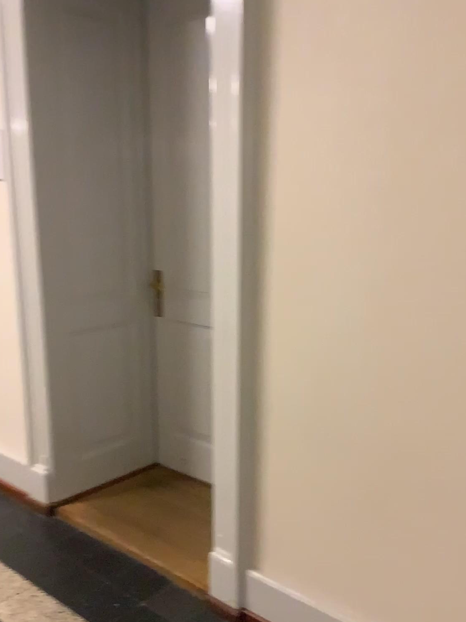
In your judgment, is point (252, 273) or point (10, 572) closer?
point (252, 273)

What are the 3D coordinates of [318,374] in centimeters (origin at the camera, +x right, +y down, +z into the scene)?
(26, 19, 199)

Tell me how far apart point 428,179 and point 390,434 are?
2.28ft

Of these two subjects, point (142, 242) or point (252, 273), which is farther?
point (142, 242)

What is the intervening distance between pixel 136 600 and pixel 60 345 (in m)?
1.17

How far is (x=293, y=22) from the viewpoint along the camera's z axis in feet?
6.34

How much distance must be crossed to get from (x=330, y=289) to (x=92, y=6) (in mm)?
1884

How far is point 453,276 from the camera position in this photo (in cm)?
169

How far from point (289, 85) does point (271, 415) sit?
3.27 ft

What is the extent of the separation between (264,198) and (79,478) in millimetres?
1858

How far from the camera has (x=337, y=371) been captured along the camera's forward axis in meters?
1.95

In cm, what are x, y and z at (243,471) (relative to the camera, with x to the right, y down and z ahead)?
(3, 54, 222)

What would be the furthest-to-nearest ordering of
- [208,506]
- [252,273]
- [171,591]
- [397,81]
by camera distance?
[208,506]
[171,591]
[252,273]
[397,81]

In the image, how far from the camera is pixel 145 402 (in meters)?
3.45

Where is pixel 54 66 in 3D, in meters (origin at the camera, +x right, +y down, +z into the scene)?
(-0.75, -1.03, 2.86)

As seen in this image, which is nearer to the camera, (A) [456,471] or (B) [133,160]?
(A) [456,471]

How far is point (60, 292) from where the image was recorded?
9.85 feet

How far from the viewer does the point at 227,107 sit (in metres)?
1.98

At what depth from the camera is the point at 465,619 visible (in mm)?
1787

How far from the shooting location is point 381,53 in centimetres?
175

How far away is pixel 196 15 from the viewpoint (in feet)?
9.74

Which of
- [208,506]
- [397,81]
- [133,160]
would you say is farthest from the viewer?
[133,160]

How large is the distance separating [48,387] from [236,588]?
1.25 metres
